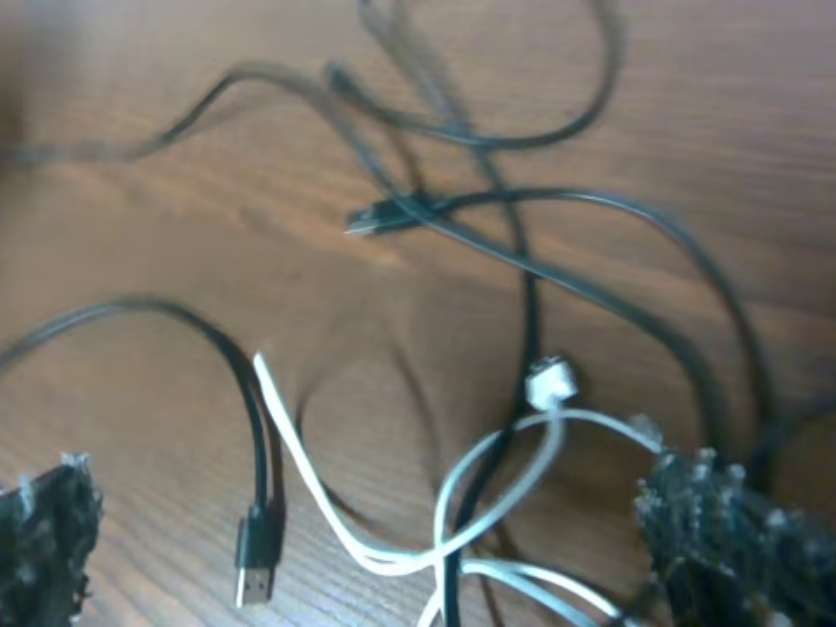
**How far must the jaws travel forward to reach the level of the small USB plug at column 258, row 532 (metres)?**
0.090 metres

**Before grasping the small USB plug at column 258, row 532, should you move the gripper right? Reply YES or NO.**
NO

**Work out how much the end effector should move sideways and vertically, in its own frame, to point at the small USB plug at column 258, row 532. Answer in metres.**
0.036 metres left, 0.096 metres down

